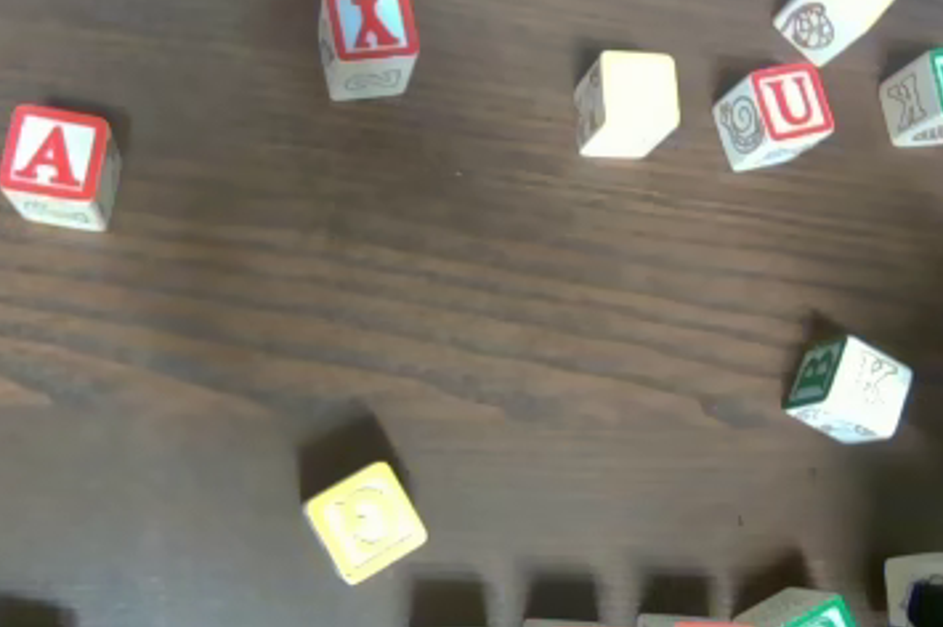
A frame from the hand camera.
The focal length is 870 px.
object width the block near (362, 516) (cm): 3.1
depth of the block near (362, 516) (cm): 27.9
